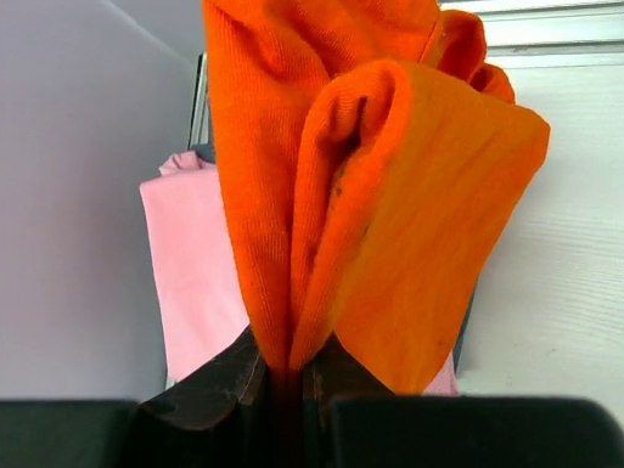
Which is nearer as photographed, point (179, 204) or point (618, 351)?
point (618, 351)

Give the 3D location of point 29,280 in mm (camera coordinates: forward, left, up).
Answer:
(403, 242, -40)

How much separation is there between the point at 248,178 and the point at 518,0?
0.369m

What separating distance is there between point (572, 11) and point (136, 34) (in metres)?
0.394

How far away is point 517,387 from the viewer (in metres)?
0.352

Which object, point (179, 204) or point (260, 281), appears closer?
point (260, 281)

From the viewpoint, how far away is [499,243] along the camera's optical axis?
367mm

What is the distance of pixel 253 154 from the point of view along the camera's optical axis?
101 millimetres

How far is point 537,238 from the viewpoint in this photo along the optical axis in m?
0.356

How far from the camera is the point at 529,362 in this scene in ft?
1.151

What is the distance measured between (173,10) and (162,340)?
0.353 m

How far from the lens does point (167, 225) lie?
422mm

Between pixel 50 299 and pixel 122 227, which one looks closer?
pixel 50 299

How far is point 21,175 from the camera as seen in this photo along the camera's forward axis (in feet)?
1.279

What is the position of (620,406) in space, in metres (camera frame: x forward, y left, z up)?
(0.323, -0.217, -0.121)

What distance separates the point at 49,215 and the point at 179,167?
0.396 feet

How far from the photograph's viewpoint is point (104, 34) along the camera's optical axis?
454 mm

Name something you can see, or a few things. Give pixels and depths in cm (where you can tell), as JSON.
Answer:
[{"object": "bright orange t-shirt", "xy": [380, 169]}, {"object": "pink t-shirt", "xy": [189, 272], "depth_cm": 42.2}]
